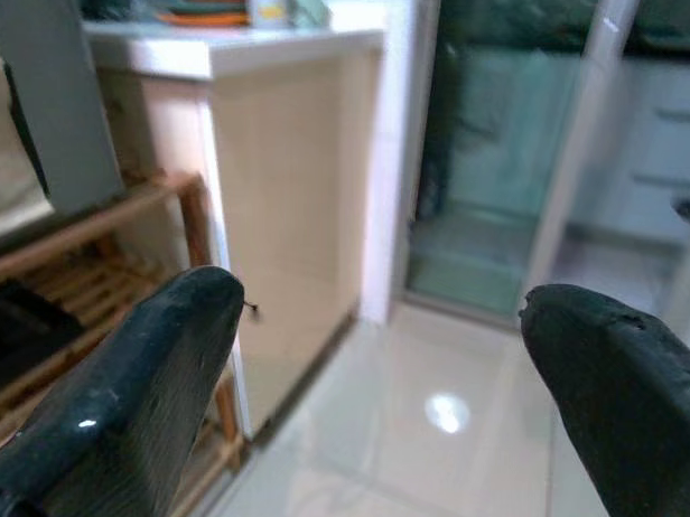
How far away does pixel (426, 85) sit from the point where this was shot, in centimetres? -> About 100.7 centimetres.
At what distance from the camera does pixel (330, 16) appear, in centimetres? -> About 91.9 centimetres.
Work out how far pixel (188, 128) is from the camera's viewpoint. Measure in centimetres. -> About 59.7 centimetres.
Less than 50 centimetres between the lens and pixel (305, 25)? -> Nope.
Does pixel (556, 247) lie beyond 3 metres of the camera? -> Nope.
